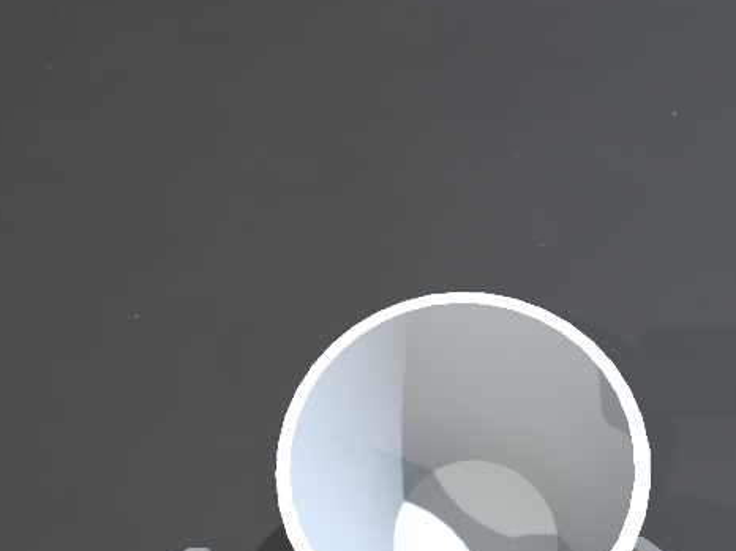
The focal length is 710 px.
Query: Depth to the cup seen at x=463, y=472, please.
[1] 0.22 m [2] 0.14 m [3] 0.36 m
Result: 1
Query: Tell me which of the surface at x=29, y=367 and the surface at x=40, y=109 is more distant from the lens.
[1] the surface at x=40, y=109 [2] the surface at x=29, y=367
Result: 1
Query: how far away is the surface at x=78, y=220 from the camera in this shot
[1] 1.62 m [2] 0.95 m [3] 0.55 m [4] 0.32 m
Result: 4
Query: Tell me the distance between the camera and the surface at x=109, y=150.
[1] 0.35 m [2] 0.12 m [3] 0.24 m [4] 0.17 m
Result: 1
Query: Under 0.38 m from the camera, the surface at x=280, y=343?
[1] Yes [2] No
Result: 1
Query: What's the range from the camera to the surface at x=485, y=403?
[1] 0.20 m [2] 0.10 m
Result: 1
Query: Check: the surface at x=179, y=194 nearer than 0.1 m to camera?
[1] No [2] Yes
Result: 1
